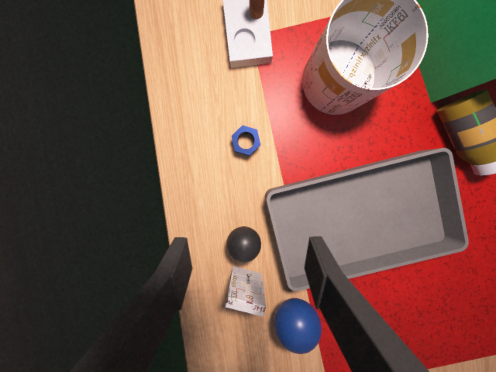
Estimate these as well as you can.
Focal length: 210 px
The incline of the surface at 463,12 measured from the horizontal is 90°.
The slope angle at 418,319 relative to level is 0°.
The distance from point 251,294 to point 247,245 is 5.1 cm.
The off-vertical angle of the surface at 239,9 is 90°.
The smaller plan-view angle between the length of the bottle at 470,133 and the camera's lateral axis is 62°.
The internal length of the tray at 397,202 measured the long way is 21.0 cm.
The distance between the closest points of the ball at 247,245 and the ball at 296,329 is 6.7 cm.
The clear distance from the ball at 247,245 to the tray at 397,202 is 1.8 cm.
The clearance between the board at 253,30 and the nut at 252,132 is 7.4 cm.
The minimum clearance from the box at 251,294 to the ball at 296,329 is 3.1 cm.
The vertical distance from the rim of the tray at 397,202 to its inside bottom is 2.6 cm.
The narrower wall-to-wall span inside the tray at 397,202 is 11.6 cm.
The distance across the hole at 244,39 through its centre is 2.5 cm.
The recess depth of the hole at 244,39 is 0.6 cm.
